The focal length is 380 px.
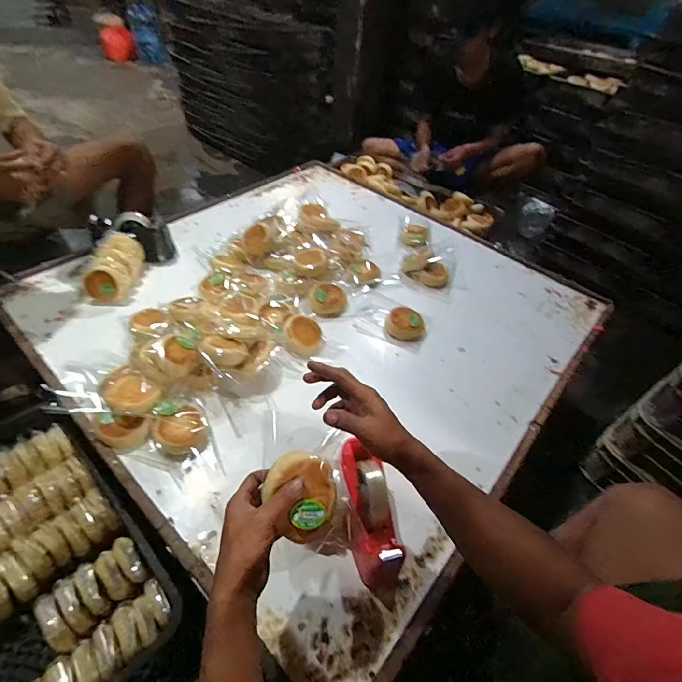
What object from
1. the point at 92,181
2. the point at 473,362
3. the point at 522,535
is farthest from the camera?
the point at 92,181

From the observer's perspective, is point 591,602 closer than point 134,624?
Yes

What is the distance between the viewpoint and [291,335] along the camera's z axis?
854mm

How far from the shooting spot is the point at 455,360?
91.4cm

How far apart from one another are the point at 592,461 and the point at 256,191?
1351 mm

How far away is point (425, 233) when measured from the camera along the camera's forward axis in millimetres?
1200

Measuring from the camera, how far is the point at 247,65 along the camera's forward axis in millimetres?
1884

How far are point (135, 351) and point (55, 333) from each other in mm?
240

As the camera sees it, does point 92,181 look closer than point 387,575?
No

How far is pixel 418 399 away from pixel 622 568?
43.0cm

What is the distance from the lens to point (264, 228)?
105.6cm

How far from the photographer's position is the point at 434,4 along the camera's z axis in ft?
6.175

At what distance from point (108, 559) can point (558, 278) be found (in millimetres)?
1345

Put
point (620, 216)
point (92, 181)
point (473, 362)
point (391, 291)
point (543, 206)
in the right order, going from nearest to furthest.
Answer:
1. point (473, 362)
2. point (391, 291)
3. point (92, 181)
4. point (620, 216)
5. point (543, 206)

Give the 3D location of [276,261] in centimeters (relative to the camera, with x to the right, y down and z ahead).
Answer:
(-17.9, -22.0, 105.1)

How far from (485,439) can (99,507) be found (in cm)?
79.9

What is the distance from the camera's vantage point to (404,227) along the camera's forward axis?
1251 mm

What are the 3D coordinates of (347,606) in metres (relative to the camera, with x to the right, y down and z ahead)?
(0.010, 0.388, 0.553)

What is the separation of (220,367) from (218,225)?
66.2 cm

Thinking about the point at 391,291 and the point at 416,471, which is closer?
the point at 416,471

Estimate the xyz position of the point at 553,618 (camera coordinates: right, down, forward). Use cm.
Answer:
(21.4, 28.0, 38.2)

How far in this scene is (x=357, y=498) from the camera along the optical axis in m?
0.590

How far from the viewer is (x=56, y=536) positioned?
74.0cm
